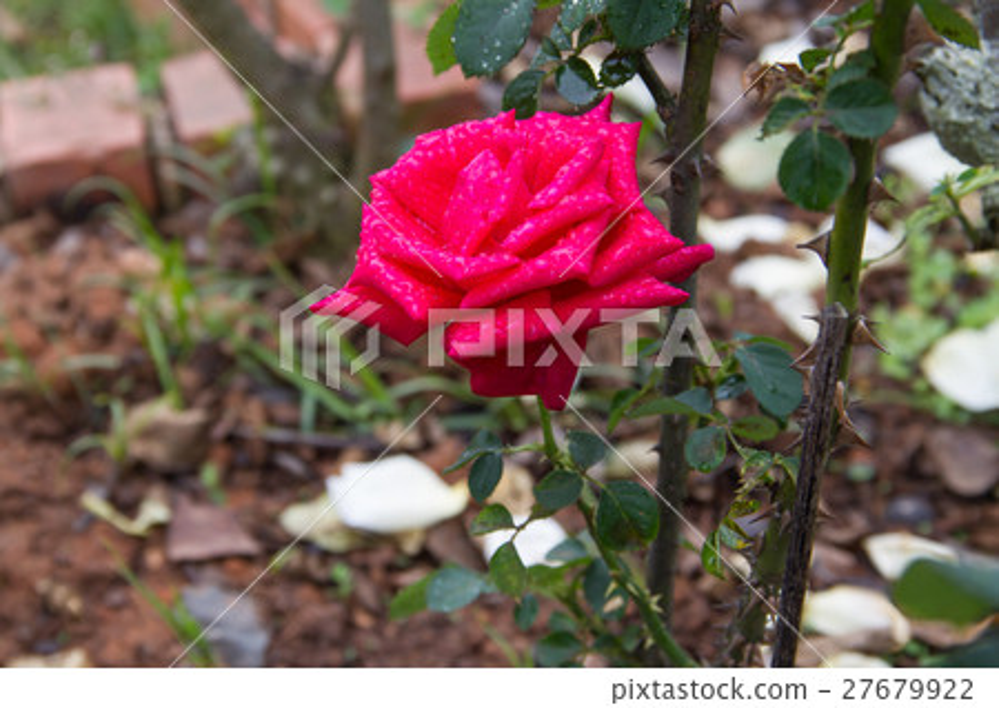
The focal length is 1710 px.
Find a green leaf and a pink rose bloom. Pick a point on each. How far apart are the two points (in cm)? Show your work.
Green leaf: at (815, 169), depth ≈ 45.4 cm
Pink rose bloom: at (513, 245), depth ≈ 46.1 cm
Gap in the image plane ≈ 8.2 cm
Depth gap = 46.1 - 45.4 = 0.7 cm
Straight-line distance = sqrt(gap in the image plane^2 + depth gap^2) = sqrt(8.2^2 + 0.7^2) = 8.2 cm
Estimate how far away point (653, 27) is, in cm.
47.5
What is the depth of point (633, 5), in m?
0.475
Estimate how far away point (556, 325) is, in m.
0.454
